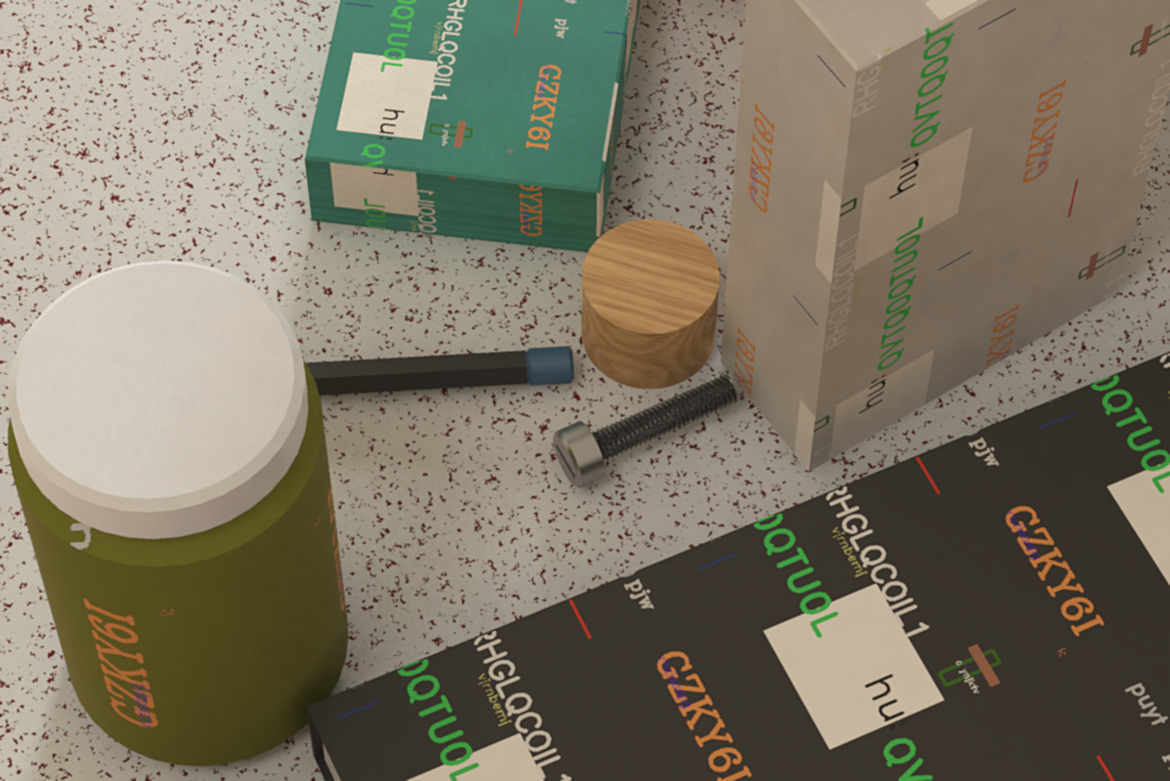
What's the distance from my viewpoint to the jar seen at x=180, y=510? 674mm
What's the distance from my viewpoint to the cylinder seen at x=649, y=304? 812mm
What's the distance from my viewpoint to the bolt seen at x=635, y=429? 811mm
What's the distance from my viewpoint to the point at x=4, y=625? 794mm
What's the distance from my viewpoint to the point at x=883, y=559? 773mm
